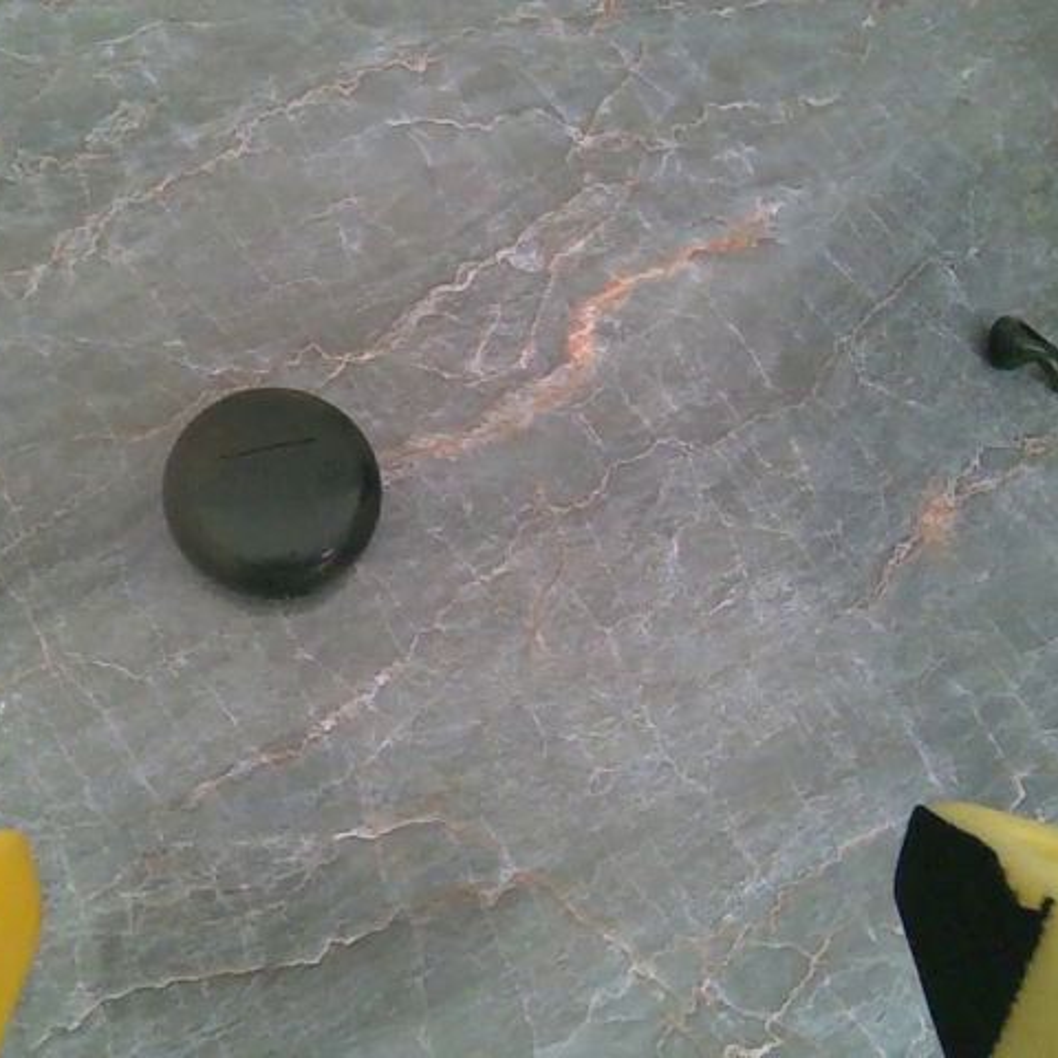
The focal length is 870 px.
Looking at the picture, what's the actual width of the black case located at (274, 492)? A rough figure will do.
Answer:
5 centimetres
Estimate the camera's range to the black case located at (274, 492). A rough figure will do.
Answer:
19 centimetres
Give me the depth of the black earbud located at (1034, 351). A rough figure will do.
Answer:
25 centimetres
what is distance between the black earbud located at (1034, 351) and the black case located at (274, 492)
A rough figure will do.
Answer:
22 centimetres
